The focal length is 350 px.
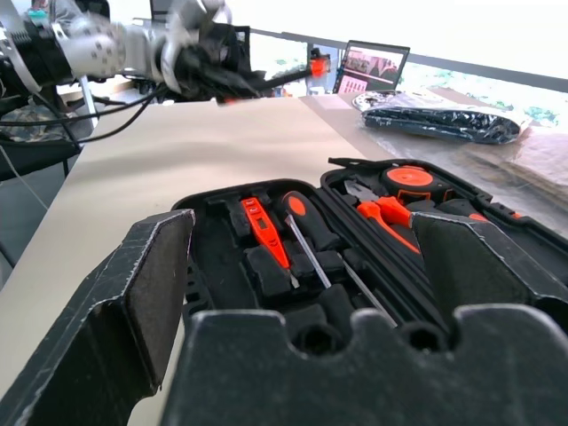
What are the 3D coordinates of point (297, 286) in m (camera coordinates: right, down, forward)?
(0.011, 0.054, 0.246)

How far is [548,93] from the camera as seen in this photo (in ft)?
2.858

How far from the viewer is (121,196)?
391 mm

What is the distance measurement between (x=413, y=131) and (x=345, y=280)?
0.386 meters

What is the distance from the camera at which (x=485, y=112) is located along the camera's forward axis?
1.686ft

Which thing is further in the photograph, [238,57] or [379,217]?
[238,57]

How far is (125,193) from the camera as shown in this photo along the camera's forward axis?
0.396 m

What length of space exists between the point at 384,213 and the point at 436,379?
0.945 feet

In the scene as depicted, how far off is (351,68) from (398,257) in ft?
3.532

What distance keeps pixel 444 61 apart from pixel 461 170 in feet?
2.684

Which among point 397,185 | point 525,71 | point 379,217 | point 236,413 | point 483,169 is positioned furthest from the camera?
point 525,71

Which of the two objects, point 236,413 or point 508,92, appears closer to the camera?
point 236,413

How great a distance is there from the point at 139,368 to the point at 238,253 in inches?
8.85

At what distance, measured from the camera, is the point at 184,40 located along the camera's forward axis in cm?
38.5

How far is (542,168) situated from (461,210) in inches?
7.16

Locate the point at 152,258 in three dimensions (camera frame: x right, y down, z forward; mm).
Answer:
(-26, 10, 69)

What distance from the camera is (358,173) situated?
0.388 metres

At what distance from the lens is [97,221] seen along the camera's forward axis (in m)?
0.351

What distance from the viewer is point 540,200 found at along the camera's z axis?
37.9cm

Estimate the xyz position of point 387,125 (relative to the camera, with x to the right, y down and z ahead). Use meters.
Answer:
(0.173, -0.137, 0.575)

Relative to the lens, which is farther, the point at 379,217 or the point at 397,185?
the point at 397,185

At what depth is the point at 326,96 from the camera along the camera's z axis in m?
0.792

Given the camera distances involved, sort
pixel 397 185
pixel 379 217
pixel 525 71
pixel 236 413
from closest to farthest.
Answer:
pixel 236 413 < pixel 379 217 < pixel 397 185 < pixel 525 71
